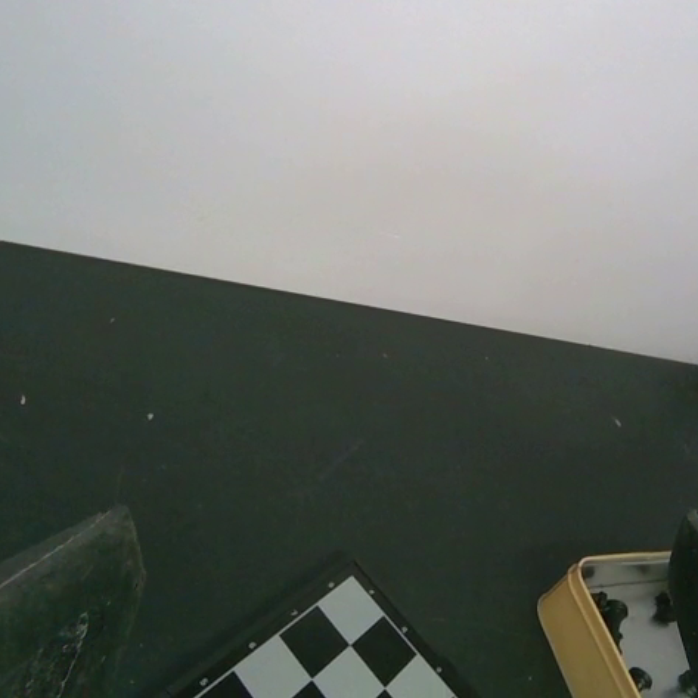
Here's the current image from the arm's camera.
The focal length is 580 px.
### For a student exercise: find the displacement, in the gripper frame, from the fingertips to the small black-and-grey checkered chessboard @ [344, 644]. Give it in m.
0.038 m to the left, 0.240 m down and 0.165 m forward from the fingertips.

